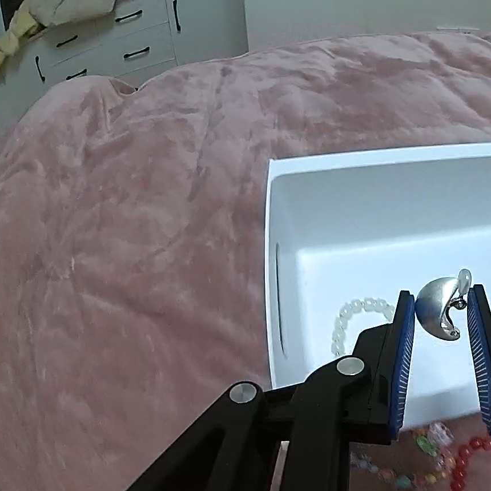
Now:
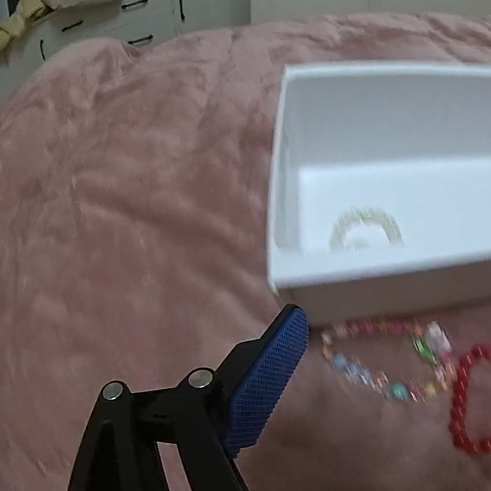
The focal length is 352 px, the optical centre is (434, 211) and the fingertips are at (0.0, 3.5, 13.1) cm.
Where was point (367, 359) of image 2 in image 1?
[375, 456]
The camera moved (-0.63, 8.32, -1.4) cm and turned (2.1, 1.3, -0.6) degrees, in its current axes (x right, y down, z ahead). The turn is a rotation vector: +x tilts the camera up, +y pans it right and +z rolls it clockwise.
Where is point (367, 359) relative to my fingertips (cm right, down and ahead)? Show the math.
Same point in image 1: (375, 456)
Lens distortion: too large to triangulate
Depth ≈ 20.9 cm
Right of the camera ≈ -4.3 cm
Down from the camera ≈ 9.5 cm
Offset = (right, down, depth) - fingertips = (-4.3, 9.5, 20.9) - (0.0, 3.5, 13.1) = (-4.3, 6.0, 7.8) cm
Between the fingers? no
